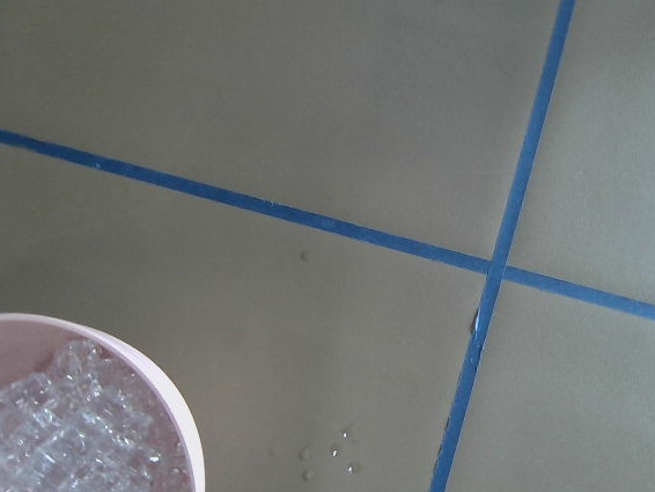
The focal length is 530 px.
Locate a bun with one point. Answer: I don't see a bun.
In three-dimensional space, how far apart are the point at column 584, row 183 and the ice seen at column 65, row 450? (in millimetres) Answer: ~378 mm
